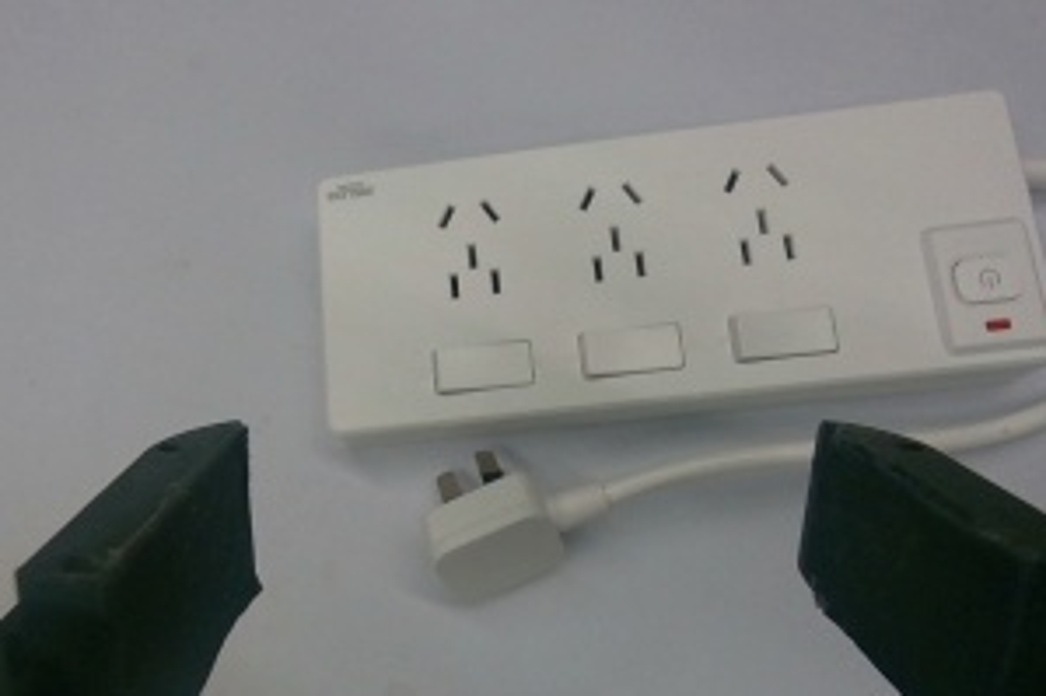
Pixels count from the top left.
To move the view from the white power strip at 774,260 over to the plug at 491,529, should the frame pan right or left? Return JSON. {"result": "left"}
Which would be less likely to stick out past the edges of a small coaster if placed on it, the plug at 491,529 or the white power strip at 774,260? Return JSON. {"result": "the plug"}
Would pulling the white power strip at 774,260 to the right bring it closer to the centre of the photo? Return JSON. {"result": "no"}
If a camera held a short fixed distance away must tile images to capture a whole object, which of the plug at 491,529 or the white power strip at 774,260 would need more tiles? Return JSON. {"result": "the white power strip"}
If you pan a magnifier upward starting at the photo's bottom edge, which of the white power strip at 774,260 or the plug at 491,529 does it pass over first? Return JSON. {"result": "the plug"}
